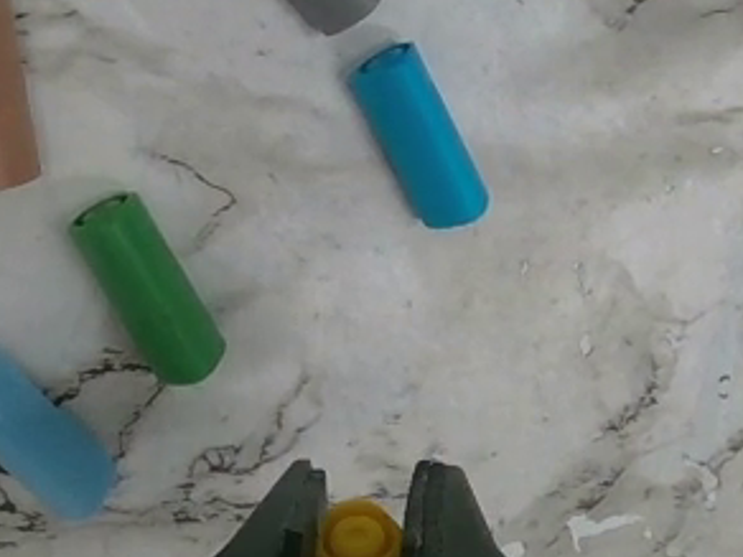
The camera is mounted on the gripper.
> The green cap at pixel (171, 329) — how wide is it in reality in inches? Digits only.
0.5
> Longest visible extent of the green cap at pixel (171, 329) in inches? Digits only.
1.3
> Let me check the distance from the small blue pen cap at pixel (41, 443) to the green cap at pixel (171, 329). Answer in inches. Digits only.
1.1
